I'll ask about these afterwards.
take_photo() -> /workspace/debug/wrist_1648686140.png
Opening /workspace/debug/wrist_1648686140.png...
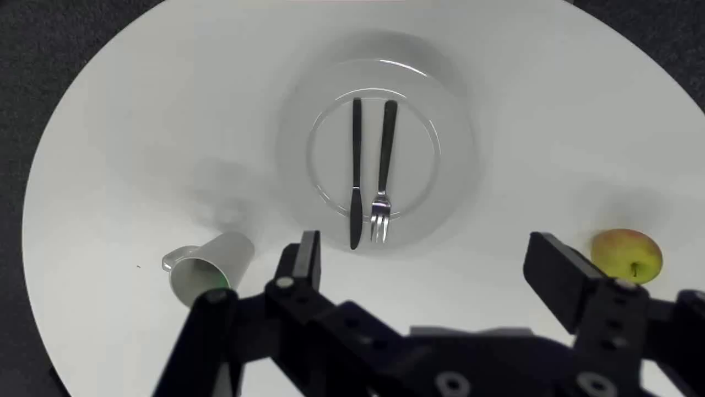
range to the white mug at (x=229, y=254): 517 millimetres
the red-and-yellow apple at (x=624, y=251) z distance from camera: 441 millimetres
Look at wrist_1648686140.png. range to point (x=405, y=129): 484 millimetres
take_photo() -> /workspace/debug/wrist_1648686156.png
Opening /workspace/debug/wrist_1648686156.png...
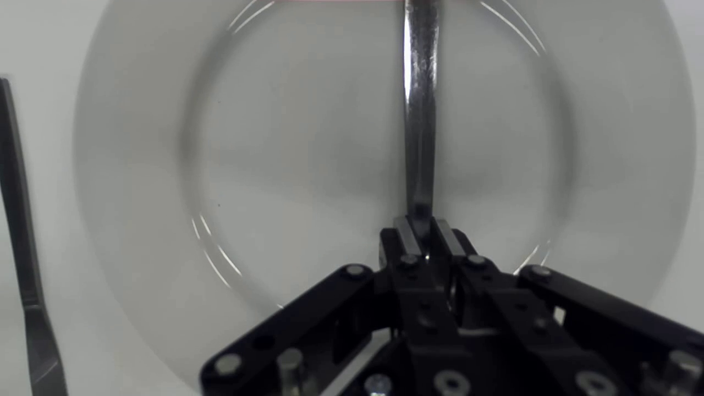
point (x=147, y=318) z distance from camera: 174 millimetres
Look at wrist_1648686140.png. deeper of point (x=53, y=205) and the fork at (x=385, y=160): point (x=53, y=205)
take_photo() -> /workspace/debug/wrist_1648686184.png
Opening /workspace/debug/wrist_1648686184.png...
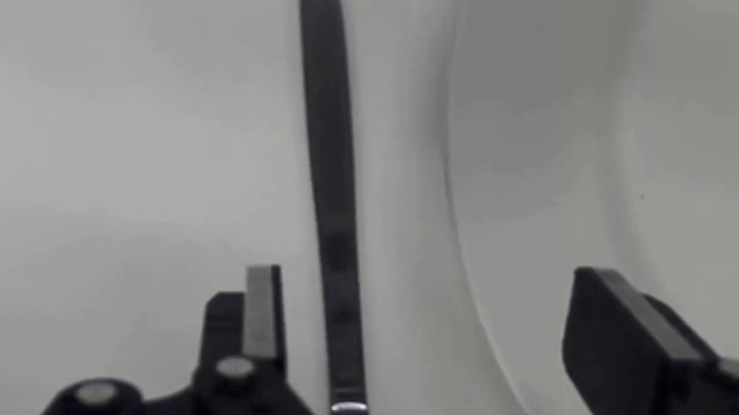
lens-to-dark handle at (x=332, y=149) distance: 222 millimetres
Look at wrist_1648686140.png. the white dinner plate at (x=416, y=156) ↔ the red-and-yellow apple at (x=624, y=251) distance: 266 millimetres
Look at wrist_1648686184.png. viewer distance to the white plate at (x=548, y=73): 213 millimetres
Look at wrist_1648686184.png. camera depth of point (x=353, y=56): 225 millimetres
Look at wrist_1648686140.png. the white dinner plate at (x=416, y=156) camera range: 492 millimetres
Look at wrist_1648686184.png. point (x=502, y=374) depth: 224 millimetres
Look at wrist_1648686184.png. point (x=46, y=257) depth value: 213 millimetres
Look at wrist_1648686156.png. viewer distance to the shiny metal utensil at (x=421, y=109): 169 millimetres
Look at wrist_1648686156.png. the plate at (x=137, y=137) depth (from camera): 177 millimetres
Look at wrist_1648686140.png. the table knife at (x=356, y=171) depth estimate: 507 millimetres
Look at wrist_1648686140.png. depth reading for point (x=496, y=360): 78 millimetres
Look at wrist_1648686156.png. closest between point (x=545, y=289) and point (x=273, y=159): point (x=545, y=289)
